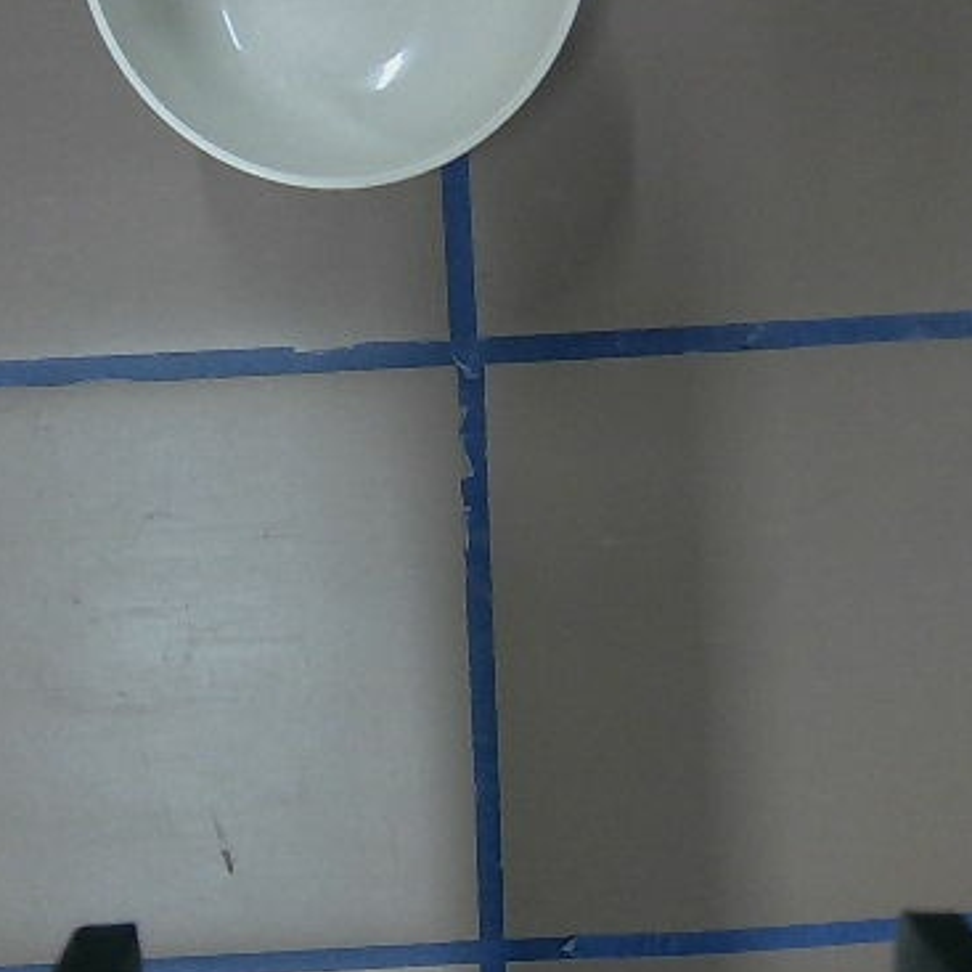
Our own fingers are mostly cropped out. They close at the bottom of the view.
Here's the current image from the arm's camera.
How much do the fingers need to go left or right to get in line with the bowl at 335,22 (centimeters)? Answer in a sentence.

For the fingers to line up with the bowl at 335,22, the hand should shift 4.2 cm to the left.

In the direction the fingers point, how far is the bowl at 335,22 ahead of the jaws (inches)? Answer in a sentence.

Depth-wise, along the approach, the bowl at 335,22 lies in front of the fingers by 11.3 in.

